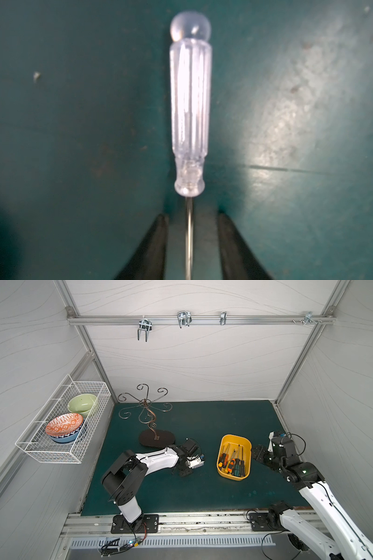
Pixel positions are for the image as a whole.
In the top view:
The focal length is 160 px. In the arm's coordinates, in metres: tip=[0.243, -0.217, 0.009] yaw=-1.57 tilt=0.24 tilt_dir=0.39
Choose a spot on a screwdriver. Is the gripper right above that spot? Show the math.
Screwdriver: at (191, 101)
Going straight down, the gripper lands at: (193, 224)
Error right in the picture ≈ 0.001 m
Error up in the picture ≈ 0.069 m
Picture right, in the arm's axes = (cos(yaw), sin(yaw)) = (cos(-1.57), sin(-1.57)) = (0.001, -1.000)
Picture up, in the arm's axes = (-sin(yaw), cos(yaw)) = (1.000, 0.001)
Move = error right × picture right + error up × picture up = 0.001 × (0.001, -1.000) + 0.069 × (1.000, 0.001) = (0.069, -0.001) m
Target = tip + move = (0.243, -0.217) + (0.069, -0.001) = (0.312, -0.218) m
Distance to move = √(0.069² + (-0.001)²) = 0.069 m
Lined up (within 0.02 m)? 0.069 ≥ 0.02, so no
